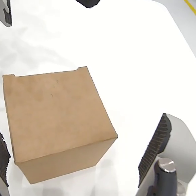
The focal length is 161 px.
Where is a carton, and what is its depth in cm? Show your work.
Position in the image: (55, 118)
Opposite edges: (9, 130), (107, 115)
Apparent size = sqrt((107 - 9)^2 + (130 - 115)^2) = 99 px
Physical size ≈ 7.9 cm
Depth = focal length * physical size / apparent size = 161 * 7.9 / 99 = 12.8 cm
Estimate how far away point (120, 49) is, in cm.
34.3
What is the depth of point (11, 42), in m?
0.300
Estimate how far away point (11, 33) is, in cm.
31.1
